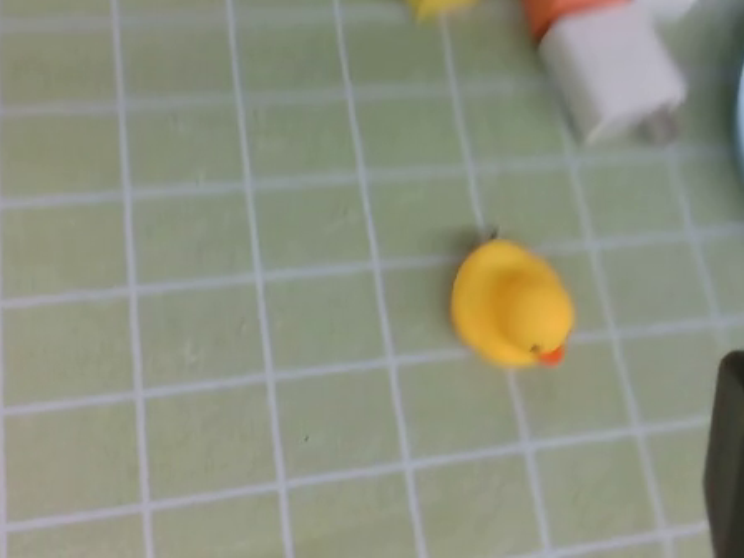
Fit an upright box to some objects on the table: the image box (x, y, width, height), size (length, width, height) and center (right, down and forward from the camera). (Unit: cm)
yellow rubber duck: [452, 237, 123, 130], [4.6, 4.2, 3.9], [5.3, 0.9, 39.3] cm
white block: [540, 2, 148, 141], [5.5, 4.6, 2.8], [10.6, -9.0, 44.0] cm

